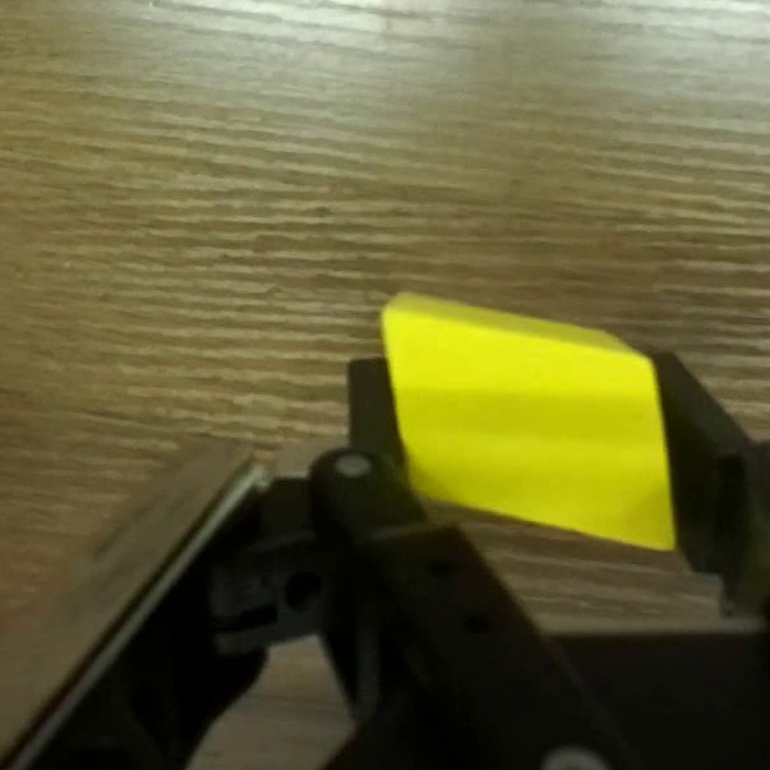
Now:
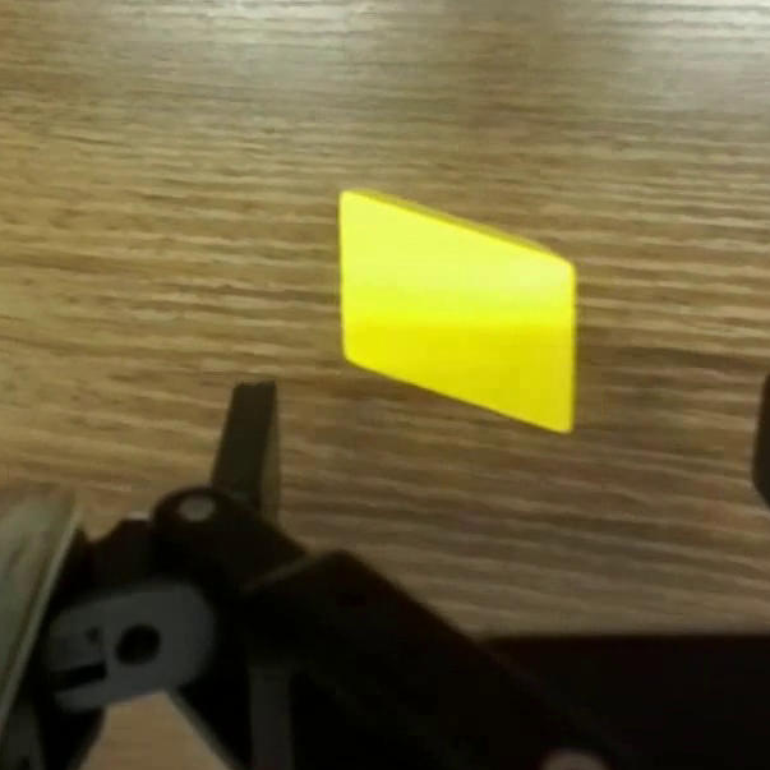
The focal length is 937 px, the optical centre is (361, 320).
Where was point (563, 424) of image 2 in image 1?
out of view
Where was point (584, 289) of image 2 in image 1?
out of view
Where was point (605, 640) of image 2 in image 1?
on the gripper
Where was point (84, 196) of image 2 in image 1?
out of view
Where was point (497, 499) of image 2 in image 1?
out of view
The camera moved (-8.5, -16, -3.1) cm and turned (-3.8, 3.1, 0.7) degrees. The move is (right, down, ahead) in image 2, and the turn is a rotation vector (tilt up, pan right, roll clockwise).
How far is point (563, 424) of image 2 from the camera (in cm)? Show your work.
Match in image 1: out of view, so can't triangulate
Depth ~ 20.3 cm
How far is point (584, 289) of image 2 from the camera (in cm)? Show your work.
Match in image 1: out of view, so can't triangulate
Depth ~ 19.8 cm
